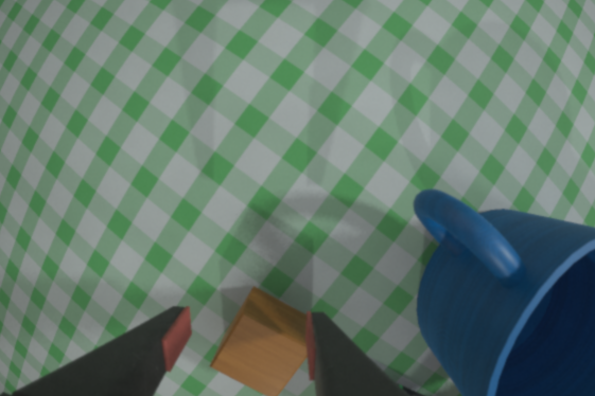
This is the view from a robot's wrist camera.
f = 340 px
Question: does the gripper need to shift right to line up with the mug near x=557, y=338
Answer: Yes

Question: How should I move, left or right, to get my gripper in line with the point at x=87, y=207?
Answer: Left

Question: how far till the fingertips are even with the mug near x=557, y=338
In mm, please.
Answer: 13mm

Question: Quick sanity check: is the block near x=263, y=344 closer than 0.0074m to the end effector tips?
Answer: No

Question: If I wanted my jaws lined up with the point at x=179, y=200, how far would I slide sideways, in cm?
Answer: Left: 3.6cm

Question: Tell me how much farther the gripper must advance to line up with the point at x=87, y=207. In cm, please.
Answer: 4.6cm

